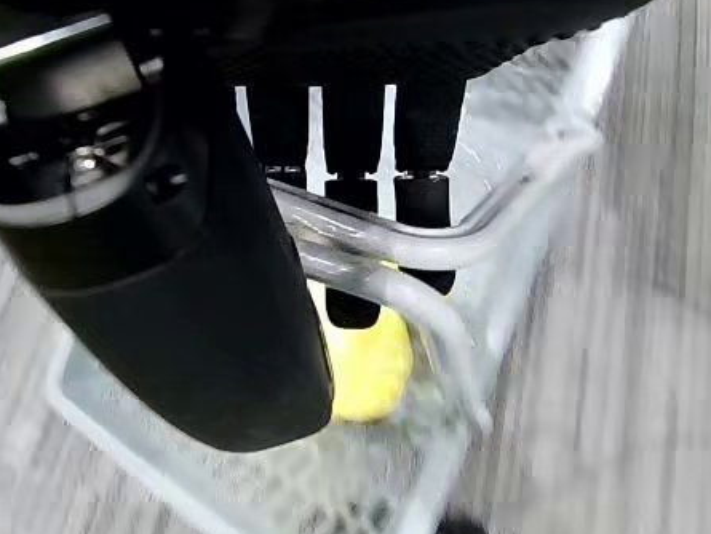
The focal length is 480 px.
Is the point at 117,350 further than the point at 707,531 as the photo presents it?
No

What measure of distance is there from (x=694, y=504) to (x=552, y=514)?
155 millimetres

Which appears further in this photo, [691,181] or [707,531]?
[691,181]

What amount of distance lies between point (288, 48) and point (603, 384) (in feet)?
2.196

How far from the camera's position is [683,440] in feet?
1.994

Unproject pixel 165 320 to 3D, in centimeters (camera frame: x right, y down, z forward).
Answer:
(-2.4, 0.7, 6.0)

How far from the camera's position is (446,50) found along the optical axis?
0.067m

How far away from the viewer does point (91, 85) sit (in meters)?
0.051

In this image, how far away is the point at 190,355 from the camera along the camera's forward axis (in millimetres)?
66

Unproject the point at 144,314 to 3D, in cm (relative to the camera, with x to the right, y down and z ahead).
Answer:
(-2.6, 0.6, 5.9)

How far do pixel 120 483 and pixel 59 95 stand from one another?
73.9 centimetres

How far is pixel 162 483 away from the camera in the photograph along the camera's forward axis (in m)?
0.274

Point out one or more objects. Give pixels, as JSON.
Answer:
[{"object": "basket handles", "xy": [444, 247]}]

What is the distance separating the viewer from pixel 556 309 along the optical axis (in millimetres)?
655

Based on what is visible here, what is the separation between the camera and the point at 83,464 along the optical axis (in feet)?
2.182

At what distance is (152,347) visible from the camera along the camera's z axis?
63mm

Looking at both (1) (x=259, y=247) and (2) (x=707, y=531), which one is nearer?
(1) (x=259, y=247)

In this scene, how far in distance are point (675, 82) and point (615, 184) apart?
0.188 metres
